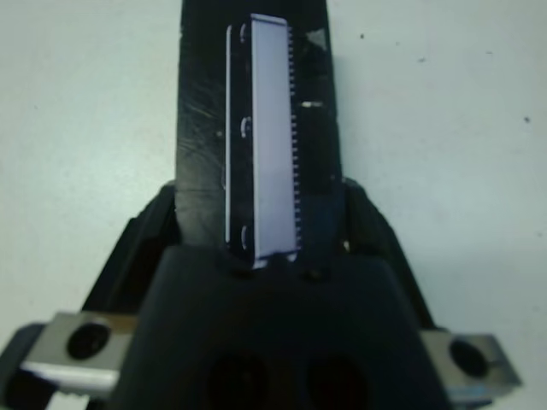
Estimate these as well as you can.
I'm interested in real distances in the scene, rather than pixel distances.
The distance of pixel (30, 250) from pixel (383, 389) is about 0.14 m.
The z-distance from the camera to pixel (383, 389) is 0.04 m.
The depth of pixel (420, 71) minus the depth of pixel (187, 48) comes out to 0.04 m.
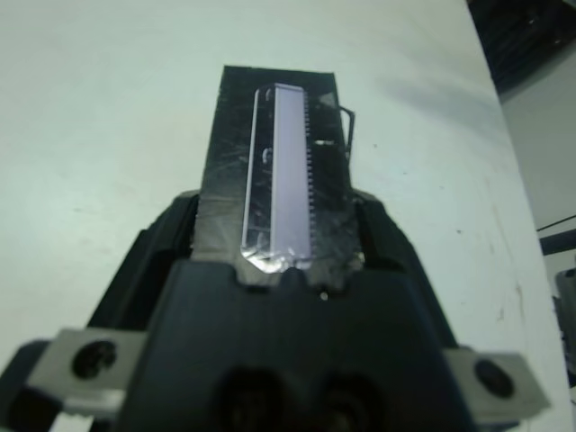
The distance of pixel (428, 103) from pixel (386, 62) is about 0.07 m.
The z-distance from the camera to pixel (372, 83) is 0.29 m.
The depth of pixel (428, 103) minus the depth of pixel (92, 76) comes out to 0.14 m.
